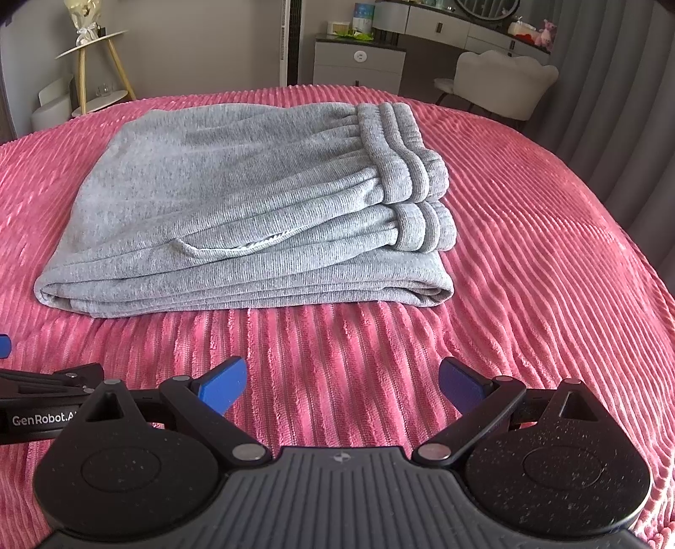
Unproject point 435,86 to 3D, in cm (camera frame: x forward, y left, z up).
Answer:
(126.1, -44.7, 96.0)

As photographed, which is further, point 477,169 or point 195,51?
point 195,51

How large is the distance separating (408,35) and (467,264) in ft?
4.545

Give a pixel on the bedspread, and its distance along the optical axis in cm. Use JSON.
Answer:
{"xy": [527, 254], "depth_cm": 26.3}

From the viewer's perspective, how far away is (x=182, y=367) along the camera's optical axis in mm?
164

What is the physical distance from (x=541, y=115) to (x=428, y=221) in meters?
1.577

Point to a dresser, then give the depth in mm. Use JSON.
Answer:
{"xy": [359, 63], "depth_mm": 1154}

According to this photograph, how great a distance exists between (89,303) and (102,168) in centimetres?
15.1

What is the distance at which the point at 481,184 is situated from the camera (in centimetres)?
33.1

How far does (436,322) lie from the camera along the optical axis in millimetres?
204

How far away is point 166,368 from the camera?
16.2 centimetres

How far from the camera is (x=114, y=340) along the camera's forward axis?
16.7 cm

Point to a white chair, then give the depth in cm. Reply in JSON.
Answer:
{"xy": [502, 85], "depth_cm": 100.3}

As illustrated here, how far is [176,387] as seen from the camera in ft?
0.268

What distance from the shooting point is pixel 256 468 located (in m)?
0.055

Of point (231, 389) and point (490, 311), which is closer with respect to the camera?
point (231, 389)

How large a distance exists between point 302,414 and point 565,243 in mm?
314

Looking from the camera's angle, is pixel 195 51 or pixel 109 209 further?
pixel 195 51

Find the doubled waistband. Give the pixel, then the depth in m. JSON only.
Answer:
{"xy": [405, 169], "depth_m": 0.199}

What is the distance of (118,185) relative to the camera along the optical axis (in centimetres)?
21.2

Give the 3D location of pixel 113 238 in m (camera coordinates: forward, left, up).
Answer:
(0.177, 0.156, 0.034)
